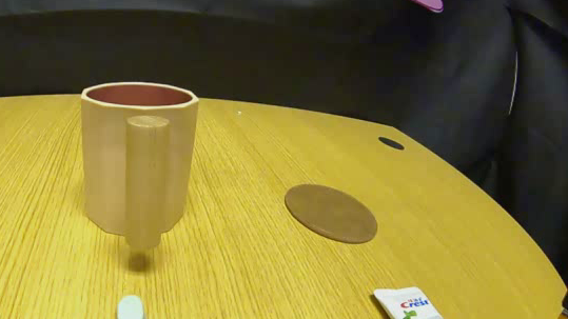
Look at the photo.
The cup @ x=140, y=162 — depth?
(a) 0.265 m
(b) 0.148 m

b

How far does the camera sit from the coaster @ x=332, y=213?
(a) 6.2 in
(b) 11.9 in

b

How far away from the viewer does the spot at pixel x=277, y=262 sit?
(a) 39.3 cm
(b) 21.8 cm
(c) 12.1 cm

b

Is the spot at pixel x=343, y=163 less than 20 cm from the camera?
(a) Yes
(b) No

b

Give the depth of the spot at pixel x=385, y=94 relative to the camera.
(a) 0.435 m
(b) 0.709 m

b

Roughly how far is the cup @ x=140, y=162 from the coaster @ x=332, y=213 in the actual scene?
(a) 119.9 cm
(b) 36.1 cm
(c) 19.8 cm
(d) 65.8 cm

c

